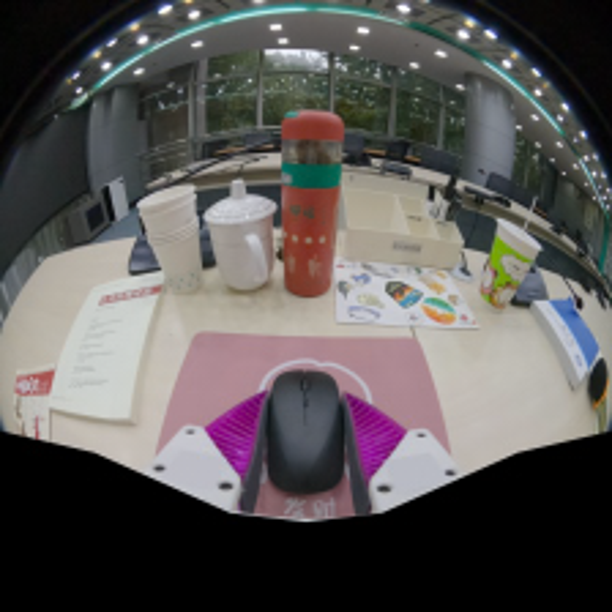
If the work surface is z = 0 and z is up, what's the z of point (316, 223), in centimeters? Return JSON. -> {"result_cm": 10.2}
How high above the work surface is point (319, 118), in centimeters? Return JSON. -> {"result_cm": 21.7}
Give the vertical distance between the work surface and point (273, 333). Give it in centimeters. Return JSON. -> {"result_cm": 0.0}
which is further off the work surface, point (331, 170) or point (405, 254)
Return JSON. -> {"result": "point (331, 170)"}
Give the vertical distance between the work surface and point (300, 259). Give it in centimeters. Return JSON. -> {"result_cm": 5.6}
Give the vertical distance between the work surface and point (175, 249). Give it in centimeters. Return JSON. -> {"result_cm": 7.4}
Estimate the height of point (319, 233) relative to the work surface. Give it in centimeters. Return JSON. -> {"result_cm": 9.0}
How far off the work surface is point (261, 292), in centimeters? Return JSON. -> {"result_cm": 0.0}
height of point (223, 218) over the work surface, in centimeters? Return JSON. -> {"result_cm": 10.9}
